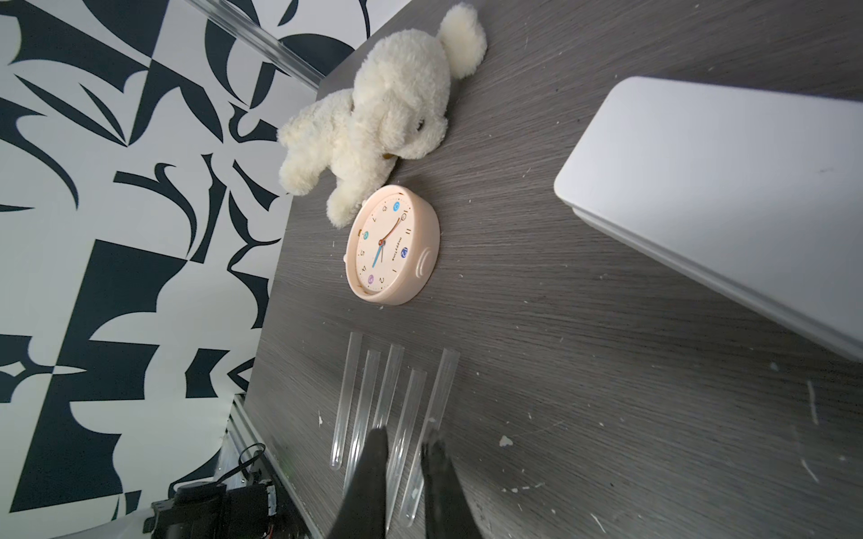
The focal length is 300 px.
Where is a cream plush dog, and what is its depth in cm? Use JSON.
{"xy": [375, 122], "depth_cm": 28.3}
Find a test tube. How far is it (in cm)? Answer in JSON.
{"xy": [352, 362], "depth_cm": 37.8}
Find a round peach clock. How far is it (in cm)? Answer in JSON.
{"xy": [393, 240], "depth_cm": 31.4}
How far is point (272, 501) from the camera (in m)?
0.419
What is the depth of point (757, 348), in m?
0.147
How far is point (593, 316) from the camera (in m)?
0.201
